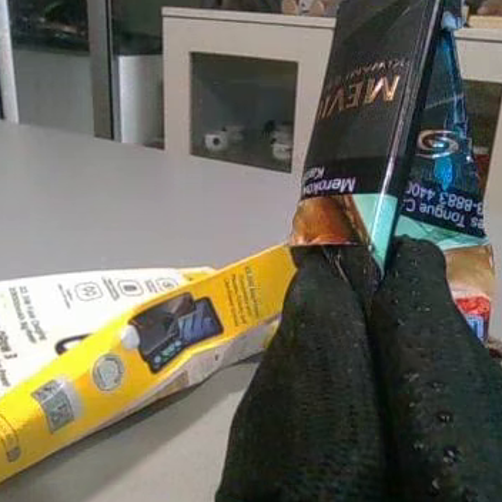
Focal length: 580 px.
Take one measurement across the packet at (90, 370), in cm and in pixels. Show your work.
Real size ≈ 3.4 cm
Edge pixels: (77, 345), (116, 418)
Size in pixels = √((116 − 77)² + (418 − 345)²) = 83 px
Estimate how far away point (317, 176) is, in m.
0.12
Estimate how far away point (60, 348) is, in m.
0.27
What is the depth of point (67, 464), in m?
0.24
